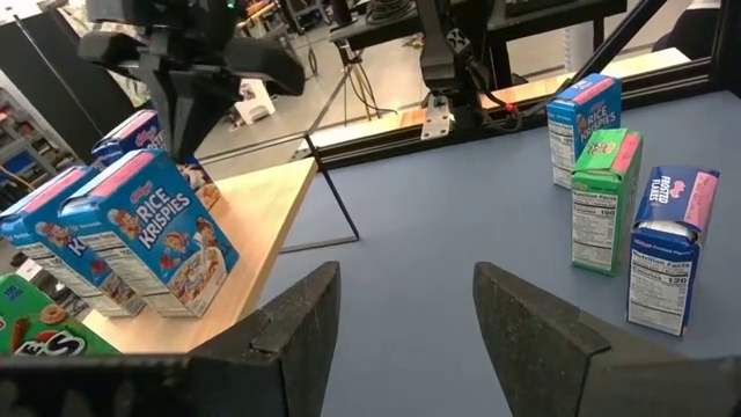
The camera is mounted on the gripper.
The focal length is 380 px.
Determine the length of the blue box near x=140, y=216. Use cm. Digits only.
12.6
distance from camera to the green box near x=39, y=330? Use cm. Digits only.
20.8
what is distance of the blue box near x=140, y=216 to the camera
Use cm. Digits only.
26.7
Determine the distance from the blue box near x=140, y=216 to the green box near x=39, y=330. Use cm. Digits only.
8.9
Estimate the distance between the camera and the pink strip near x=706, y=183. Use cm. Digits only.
26.0
